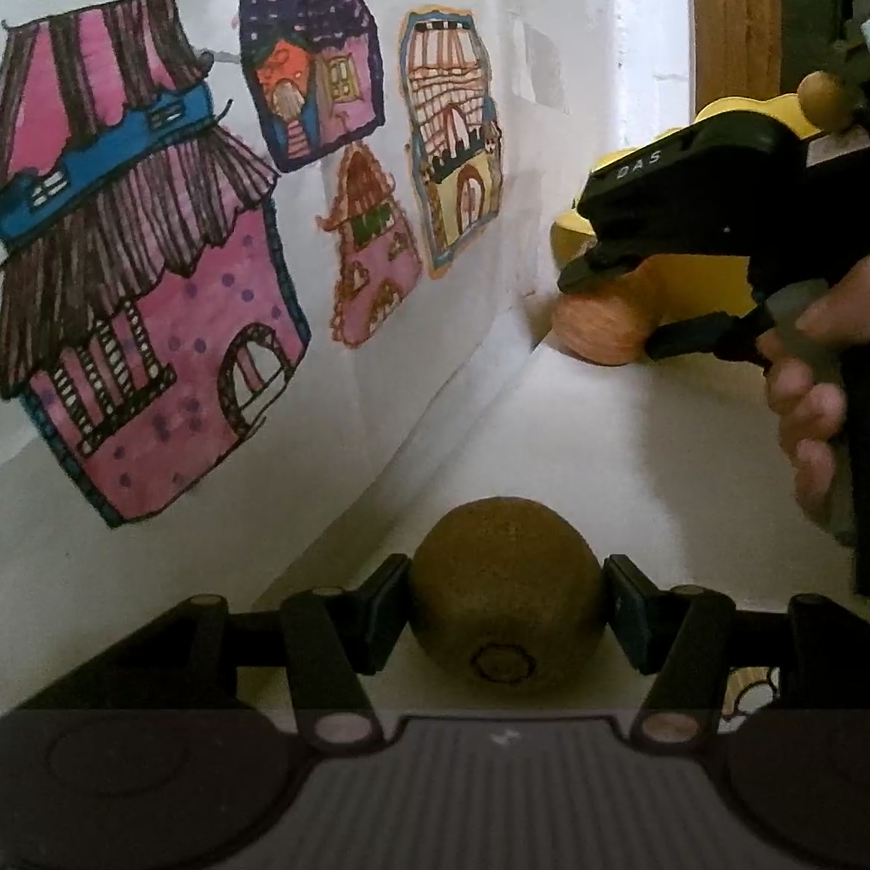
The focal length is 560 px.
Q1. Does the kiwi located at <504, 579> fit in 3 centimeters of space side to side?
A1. no

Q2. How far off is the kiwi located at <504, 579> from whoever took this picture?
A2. 0.12 meters

